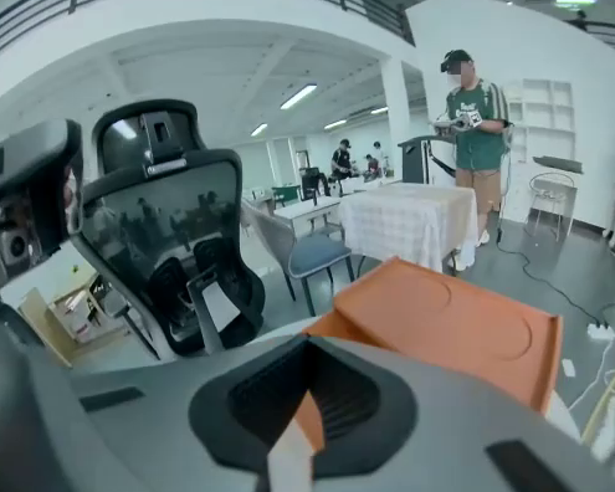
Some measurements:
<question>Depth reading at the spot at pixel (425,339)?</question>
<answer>16.1 cm</answer>
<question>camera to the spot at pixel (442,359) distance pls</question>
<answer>13.7 cm</answer>
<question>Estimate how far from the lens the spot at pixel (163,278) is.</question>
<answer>49.3 cm</answer>
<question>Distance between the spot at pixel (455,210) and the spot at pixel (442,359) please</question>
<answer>103.4 cm</answer>
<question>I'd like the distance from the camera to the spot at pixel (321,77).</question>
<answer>293.5 cm</answer>
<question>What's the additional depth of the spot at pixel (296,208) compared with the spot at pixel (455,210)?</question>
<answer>125.4 cm</answer>
